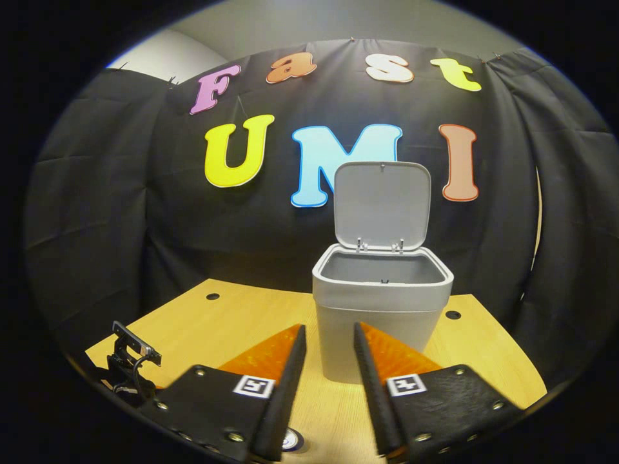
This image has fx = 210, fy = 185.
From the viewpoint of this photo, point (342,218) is 40.2 cm away.
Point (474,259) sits 54.5 cm from the camera.
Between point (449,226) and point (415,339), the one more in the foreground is point (415,339).
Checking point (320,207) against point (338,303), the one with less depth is point (338,303).
